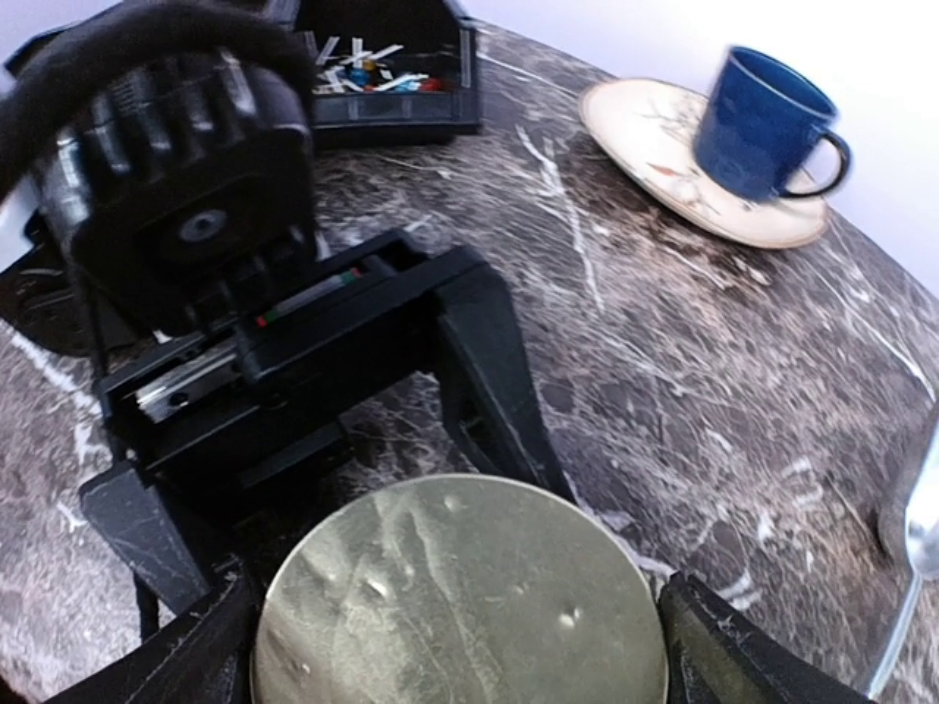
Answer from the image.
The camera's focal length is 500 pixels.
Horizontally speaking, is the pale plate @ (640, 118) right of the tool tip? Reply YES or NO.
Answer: YES.
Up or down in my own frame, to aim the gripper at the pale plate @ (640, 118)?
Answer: Up.
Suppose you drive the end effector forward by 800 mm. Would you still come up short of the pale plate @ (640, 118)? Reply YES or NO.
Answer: NO.
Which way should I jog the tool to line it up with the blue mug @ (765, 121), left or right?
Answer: Right.
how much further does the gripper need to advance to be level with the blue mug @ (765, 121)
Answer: Approx. 22.6 cm.
